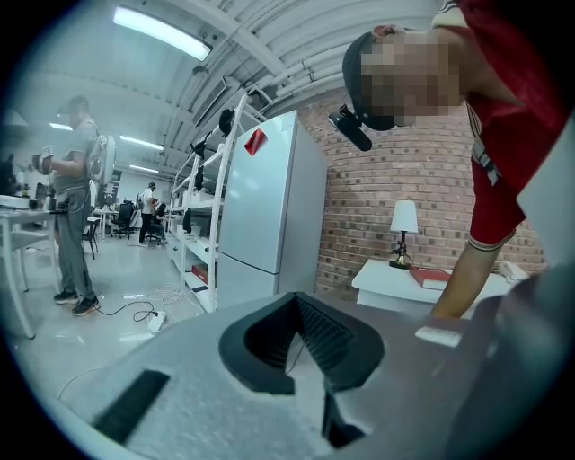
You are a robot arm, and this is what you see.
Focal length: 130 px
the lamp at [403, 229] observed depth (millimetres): 629
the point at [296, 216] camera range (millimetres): 712
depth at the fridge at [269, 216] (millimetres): 625
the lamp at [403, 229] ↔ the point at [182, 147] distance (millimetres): 4760
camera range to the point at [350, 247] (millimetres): 980
